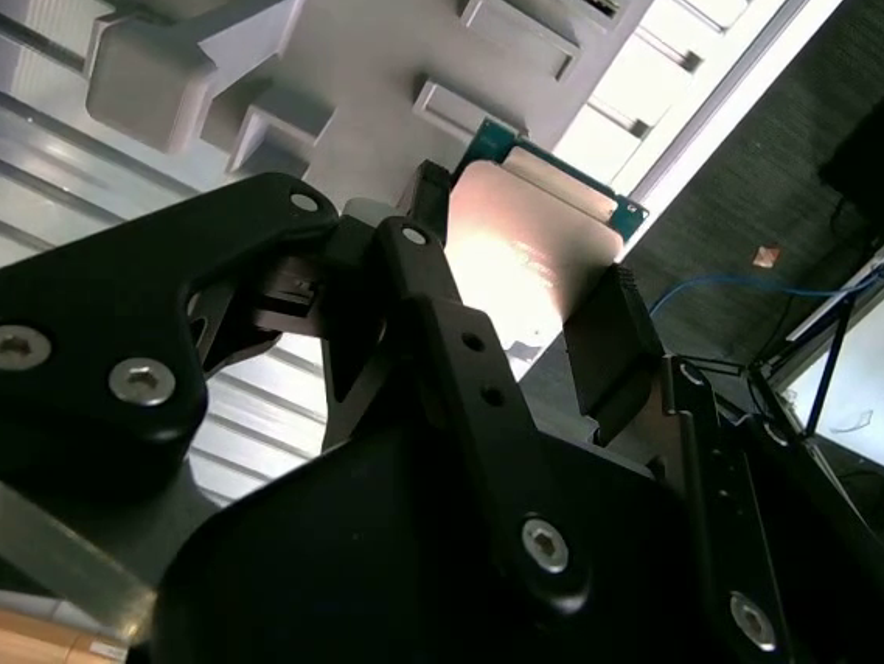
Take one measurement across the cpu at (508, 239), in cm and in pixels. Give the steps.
True span ≈ 4.2 cm
Edge pixels: (448, 205), (591, 287)
Span in pixels = √((591 − 448)² + (287 − 205)²) = 165 px
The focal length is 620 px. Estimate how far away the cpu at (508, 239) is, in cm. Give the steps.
Depth = focal length × true span ÷ span in pixels = 620 × 4.2 ÷ 165 = 15.8 cm
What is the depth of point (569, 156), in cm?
32.9
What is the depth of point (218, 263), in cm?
8.6
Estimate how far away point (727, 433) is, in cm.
10.2
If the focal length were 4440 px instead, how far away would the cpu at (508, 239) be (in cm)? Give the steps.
Depth = focal length × true span ÷ span in pixels = 4440 × 4.2 ÷ 165 = 113.0 cm
